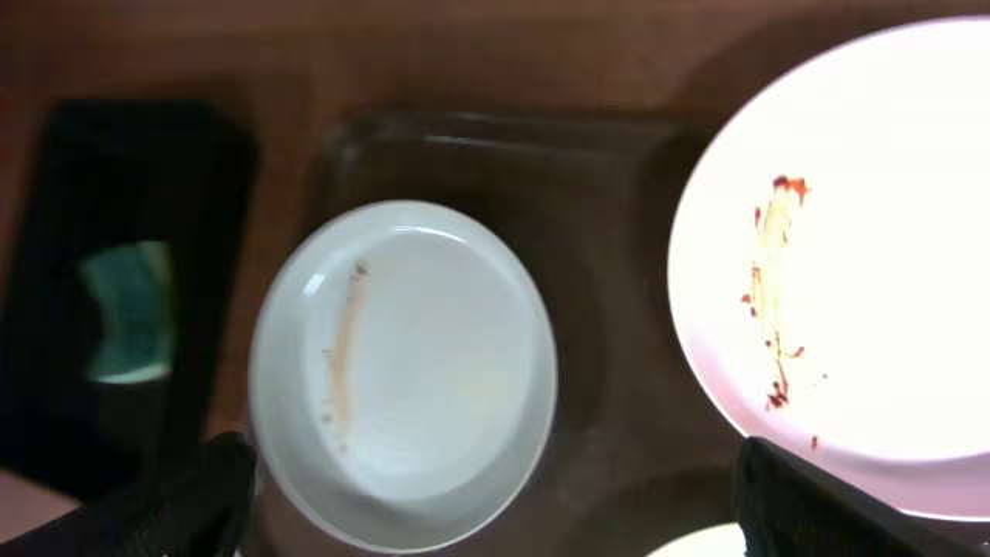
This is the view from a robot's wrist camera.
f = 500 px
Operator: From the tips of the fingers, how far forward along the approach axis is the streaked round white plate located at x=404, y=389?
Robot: approximately 0.165 m
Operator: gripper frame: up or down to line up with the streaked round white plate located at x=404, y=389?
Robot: down
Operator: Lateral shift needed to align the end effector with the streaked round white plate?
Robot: left: 0.051 m
